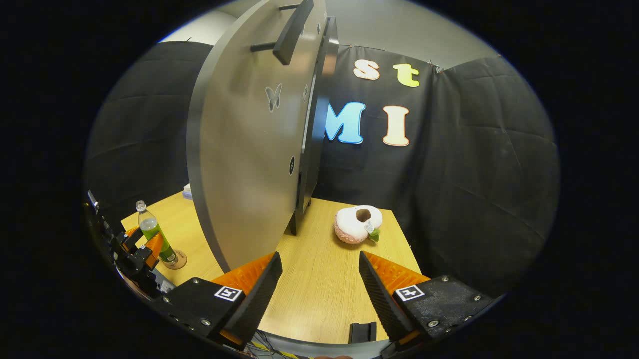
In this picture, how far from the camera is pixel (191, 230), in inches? 16.6
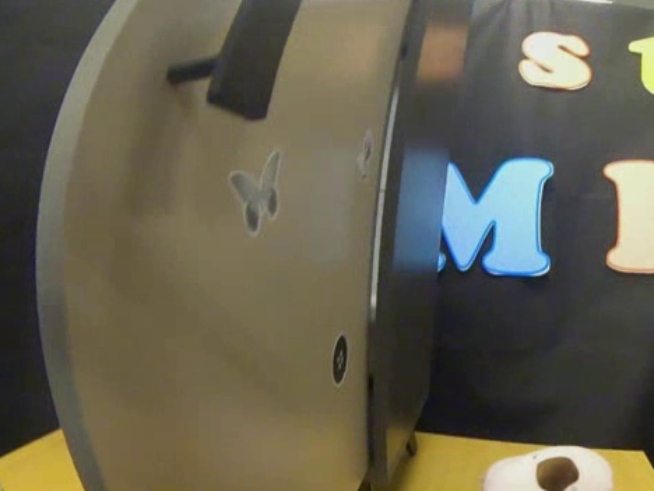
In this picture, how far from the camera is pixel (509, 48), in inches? 39.3
